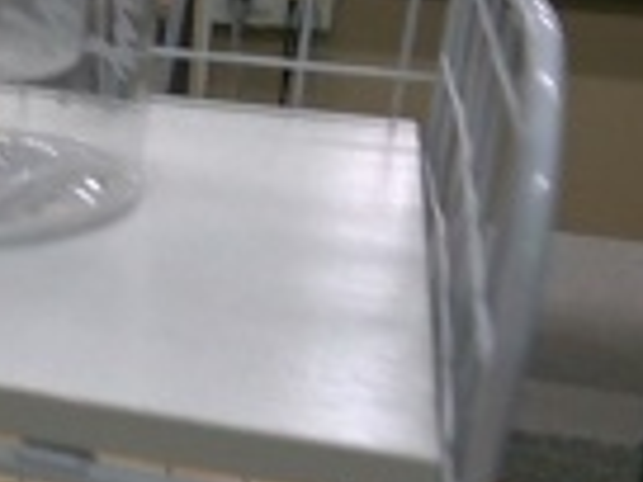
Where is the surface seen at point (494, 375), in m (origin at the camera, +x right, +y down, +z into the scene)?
(0.021, 0.017, 0.137)

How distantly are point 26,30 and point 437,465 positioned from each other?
0.313 ft

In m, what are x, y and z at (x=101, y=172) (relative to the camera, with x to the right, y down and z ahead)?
(-0.041, -0.013, 0.189)

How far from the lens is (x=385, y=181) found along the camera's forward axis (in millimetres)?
238

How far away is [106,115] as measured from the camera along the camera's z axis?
0.609ft

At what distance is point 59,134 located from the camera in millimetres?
179

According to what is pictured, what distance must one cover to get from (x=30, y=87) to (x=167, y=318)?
4.7 cm

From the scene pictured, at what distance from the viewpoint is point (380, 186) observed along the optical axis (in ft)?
0.766

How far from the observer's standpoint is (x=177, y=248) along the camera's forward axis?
19.1 centimetres

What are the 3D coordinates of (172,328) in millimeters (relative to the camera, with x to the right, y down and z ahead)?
(-24, 14, 163)

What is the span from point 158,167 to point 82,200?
4.4 cm

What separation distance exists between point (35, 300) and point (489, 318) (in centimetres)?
7.2

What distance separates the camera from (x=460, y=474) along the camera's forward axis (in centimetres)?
13.9

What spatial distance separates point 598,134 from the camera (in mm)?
1625

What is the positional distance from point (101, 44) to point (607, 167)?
152.9 centimetres

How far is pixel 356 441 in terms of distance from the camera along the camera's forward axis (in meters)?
0.141

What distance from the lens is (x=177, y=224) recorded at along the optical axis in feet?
0.662
